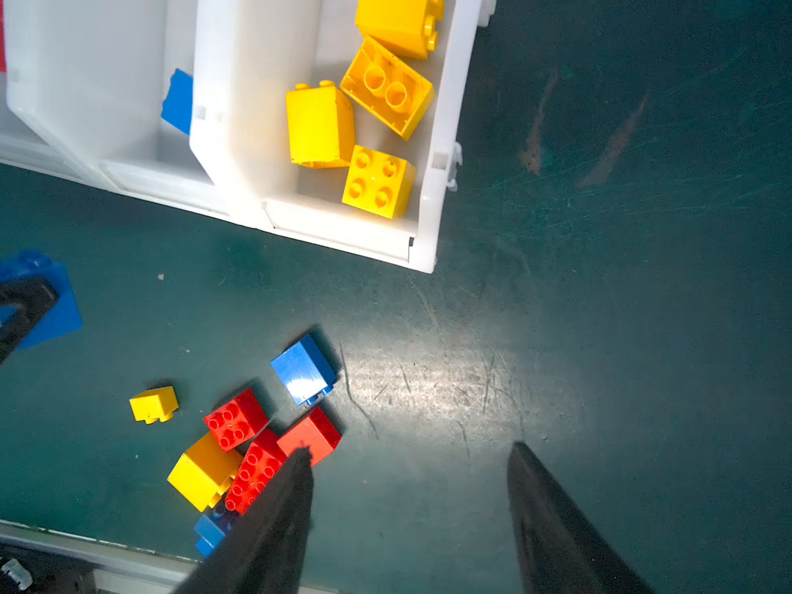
[request] What about the blue lego at (306, 374), within 7.5 centimeters of the jaw tips? Answer yes or no.
[reply] no
[request] The square yellow brick at (207, 467) is how far from the camera?
[reply] 26.6 centimeters
[request] What direction, left or right, puts the gripper in line with the square yellow brick at (207, 467)?
[reply] left
